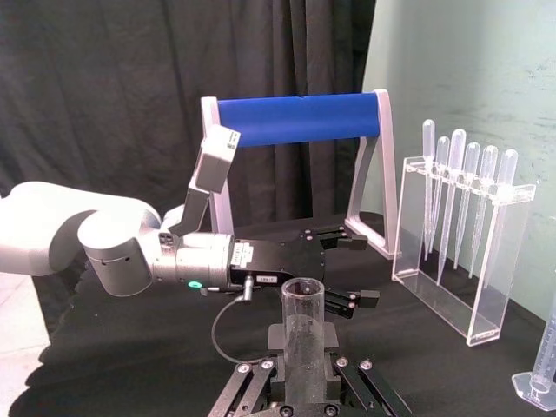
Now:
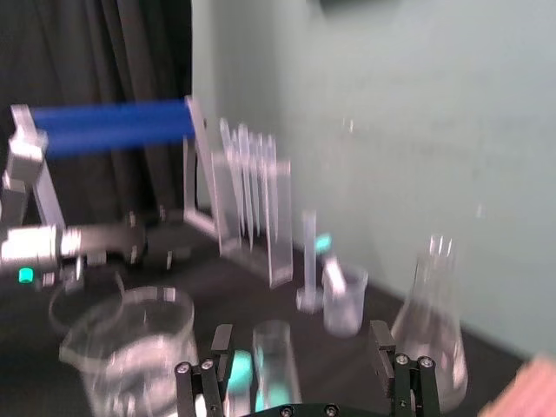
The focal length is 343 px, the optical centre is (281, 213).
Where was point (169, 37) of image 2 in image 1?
[349, 20]
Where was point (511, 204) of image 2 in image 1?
out of view
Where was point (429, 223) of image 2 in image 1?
out of view
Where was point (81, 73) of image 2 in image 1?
[258, 61]
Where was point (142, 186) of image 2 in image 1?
[299, 179]
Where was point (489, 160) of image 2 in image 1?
out of view
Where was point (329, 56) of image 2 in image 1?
out of view
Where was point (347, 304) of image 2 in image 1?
out of view
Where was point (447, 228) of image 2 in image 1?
out of view
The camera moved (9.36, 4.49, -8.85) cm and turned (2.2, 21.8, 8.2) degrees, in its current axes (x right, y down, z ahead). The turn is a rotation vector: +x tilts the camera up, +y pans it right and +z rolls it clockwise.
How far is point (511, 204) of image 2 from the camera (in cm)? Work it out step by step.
In image 1: out of view, so can't triangulate
Depth by eye ≈ 59.9 cm
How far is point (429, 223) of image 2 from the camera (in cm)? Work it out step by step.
In image 1: out of view, so can't triangulate
Depth by eye ≈ 73.8 cm
